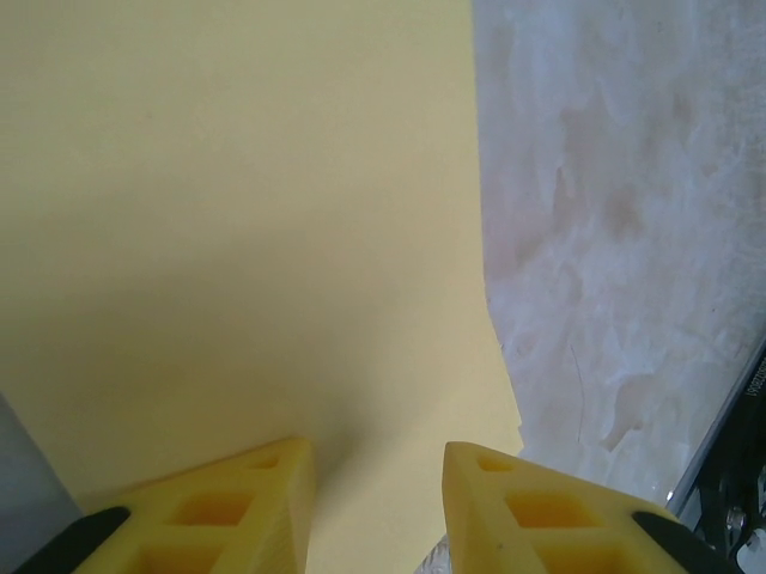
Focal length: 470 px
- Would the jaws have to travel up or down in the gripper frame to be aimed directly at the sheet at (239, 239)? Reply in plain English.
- You'd move up.
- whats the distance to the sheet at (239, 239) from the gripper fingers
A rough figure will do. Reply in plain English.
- It measures 51 millimeters.
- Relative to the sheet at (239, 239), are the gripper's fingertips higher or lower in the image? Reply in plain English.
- The gripper's fingertips are lower in the image.
